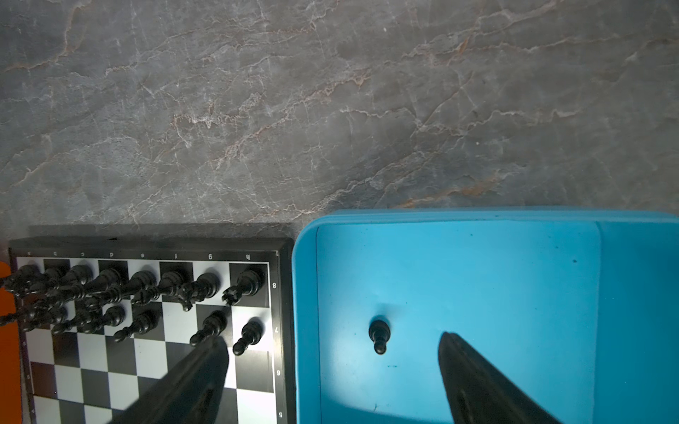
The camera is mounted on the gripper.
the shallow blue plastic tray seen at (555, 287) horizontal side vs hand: right
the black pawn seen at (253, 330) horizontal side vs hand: left
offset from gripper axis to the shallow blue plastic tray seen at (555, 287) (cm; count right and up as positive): [14.5, -2.3]
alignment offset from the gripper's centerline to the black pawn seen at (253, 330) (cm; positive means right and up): [-5.5, -6.4]
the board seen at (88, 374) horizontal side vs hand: left
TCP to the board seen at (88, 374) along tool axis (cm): 6.9
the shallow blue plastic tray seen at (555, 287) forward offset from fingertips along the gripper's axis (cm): 5.2
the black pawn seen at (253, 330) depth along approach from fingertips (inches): 2.2
